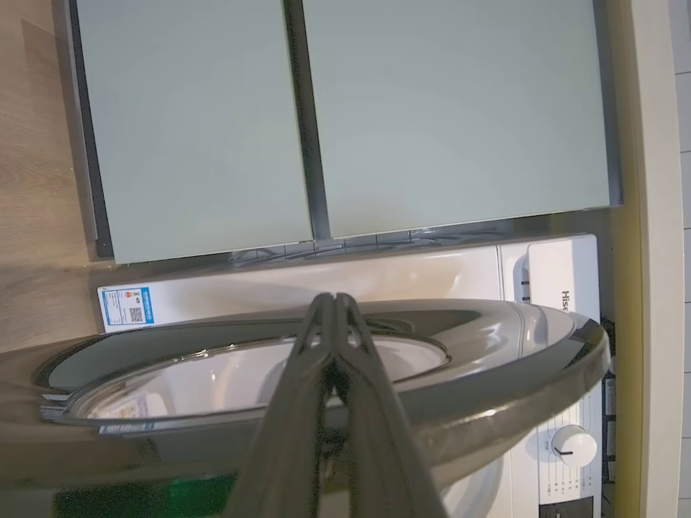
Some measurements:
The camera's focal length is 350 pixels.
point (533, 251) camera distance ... 467 millimeters.
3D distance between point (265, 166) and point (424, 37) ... 285 millimeters.
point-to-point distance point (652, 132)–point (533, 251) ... 187 millimeters.
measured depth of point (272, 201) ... 531 millimeters.
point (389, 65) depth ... 475 millimeters.
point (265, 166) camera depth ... 528 millimeters.
